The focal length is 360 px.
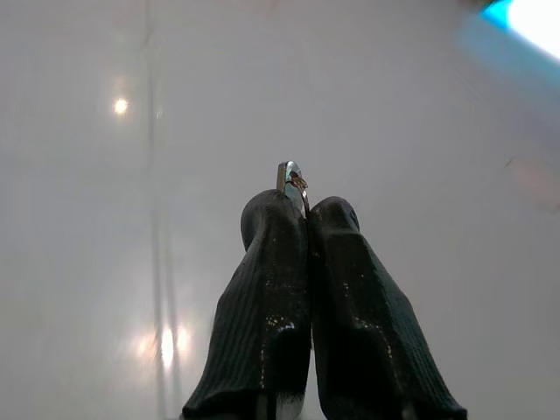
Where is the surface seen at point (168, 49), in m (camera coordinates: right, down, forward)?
(-0.073, -0.103, 0.237)

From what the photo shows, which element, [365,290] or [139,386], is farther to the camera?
[139,386]

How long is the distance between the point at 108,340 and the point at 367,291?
10.1 centimetres

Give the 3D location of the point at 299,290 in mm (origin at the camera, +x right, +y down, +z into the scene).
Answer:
(4, 15, 62)

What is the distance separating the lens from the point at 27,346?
11.5cm

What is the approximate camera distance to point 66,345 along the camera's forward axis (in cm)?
11.8

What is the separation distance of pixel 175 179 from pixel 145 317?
2.67 inches

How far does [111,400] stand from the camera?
0.112 m

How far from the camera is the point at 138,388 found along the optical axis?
0.116m

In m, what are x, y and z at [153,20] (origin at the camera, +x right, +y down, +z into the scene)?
(-0.089, -0.131, 0.253)

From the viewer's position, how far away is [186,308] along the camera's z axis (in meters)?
0.137

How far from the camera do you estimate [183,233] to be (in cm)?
15.6

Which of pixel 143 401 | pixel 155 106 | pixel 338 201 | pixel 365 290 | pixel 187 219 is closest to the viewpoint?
pixel 365 290

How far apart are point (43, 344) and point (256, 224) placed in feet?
0.292

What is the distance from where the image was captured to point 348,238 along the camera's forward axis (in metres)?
0.072

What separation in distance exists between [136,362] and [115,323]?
16mm

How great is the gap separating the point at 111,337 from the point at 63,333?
0.60 inches

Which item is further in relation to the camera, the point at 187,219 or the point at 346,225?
the point at 187,219

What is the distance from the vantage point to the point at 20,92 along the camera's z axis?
0.586ft

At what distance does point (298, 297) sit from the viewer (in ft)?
0.200

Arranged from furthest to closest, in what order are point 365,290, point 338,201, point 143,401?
point 143,401, point 338,201, point 365,290

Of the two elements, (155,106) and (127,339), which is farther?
(155,106)
